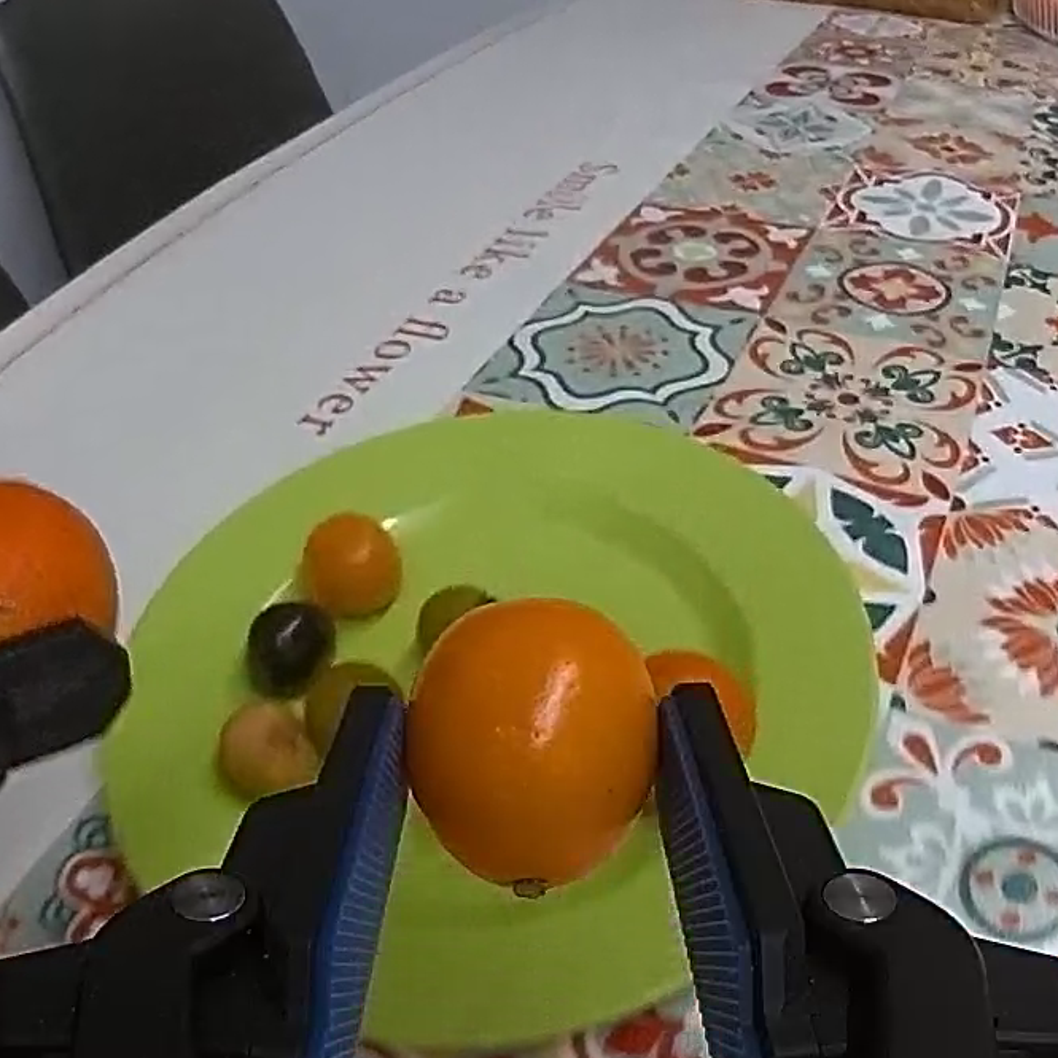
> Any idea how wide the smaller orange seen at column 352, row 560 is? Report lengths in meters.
0.031 m
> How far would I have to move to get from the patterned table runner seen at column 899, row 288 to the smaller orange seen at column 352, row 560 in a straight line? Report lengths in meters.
0.283 m
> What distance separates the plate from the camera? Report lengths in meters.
0.311 m
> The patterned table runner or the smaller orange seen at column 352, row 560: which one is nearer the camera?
the smaller orange
